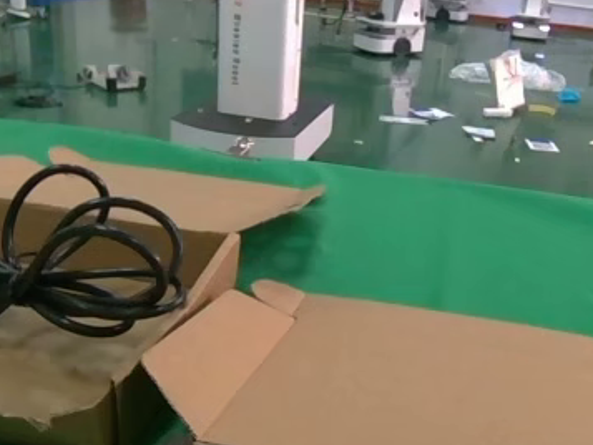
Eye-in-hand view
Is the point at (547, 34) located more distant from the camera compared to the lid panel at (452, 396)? Yes.
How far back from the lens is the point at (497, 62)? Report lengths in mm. Roughly 4228 millimetres.
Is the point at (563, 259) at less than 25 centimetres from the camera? No.
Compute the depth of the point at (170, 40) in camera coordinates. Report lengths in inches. Roughly 213.6 inches.
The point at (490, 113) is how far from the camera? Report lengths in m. Roughly 4.016 metres.
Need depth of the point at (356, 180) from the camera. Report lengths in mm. Roughly 731 millimetres.
